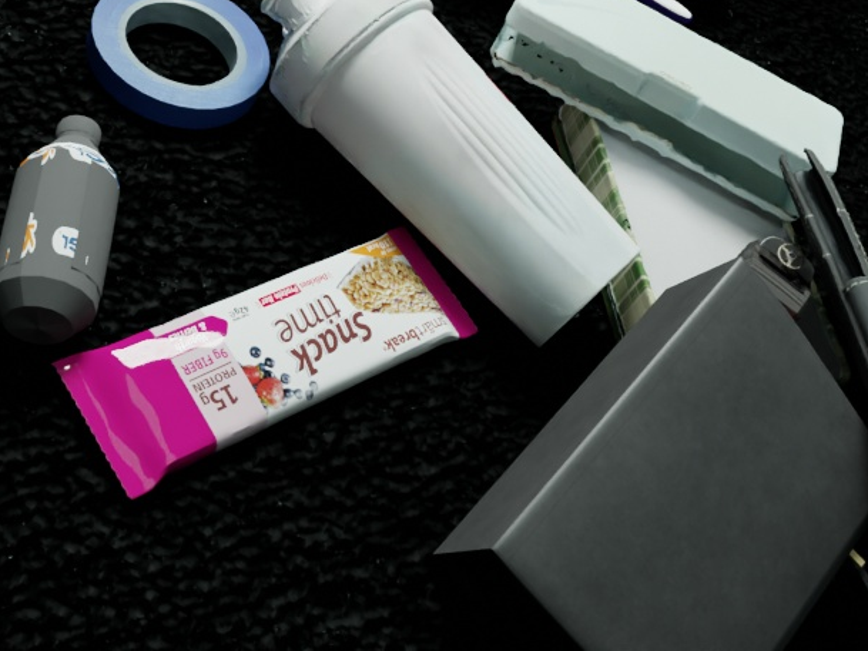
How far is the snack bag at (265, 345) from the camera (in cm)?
60.1
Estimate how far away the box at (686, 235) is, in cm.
72.6
